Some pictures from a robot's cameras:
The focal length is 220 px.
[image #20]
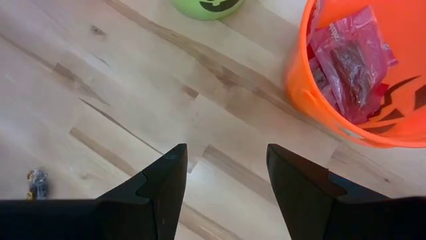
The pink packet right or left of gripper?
right
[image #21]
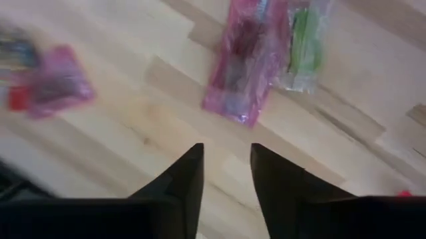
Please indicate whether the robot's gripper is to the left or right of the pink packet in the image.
right
